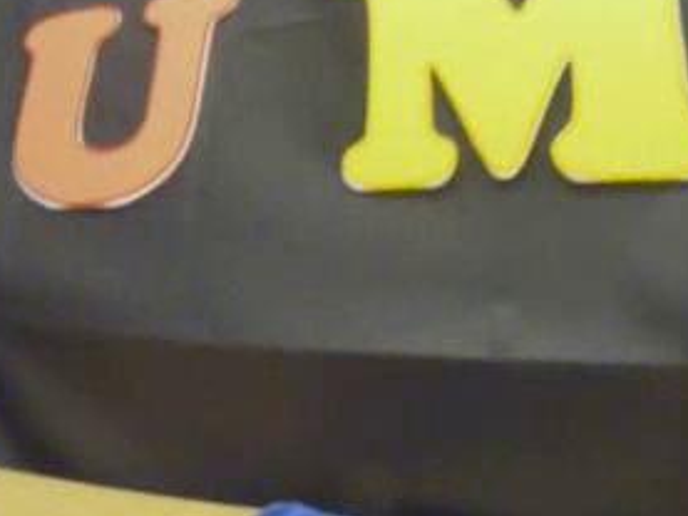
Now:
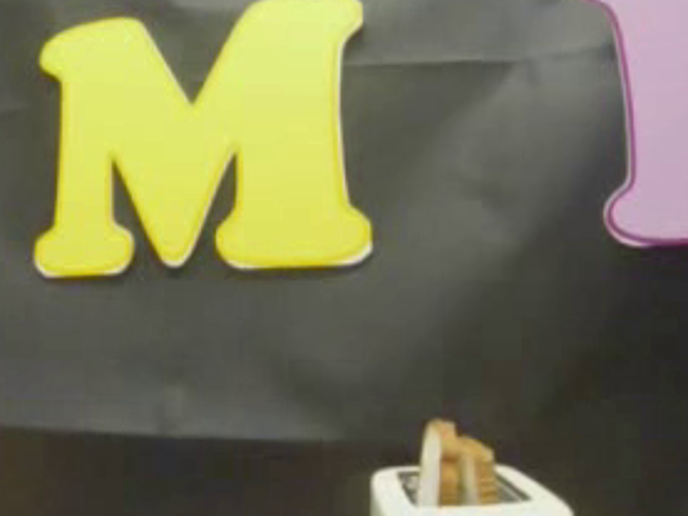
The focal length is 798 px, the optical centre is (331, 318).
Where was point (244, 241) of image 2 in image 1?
[583, 153]
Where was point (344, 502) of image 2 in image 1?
[687, 436]
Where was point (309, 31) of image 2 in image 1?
out of view
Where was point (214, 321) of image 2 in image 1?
[547, 239]
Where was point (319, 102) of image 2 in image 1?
[657, 12]
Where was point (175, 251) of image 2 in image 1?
[505, 163]
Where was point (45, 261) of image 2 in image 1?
[356, 174]
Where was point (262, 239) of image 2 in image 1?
[602, 151]
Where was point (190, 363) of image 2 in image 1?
[521, 283]
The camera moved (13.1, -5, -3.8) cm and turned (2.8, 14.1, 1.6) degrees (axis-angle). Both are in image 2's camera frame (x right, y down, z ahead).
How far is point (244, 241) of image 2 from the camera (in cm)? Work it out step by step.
Match in image 1: (583, 153)
Lens distortion: too large to triangulate
Depth by eye ≈ 72.7 cm
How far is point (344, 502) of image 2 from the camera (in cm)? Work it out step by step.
Match in image 1: (687, 436)
Lens distortion: too large to triangulate
Depth by eye ≈ 69.5 cm
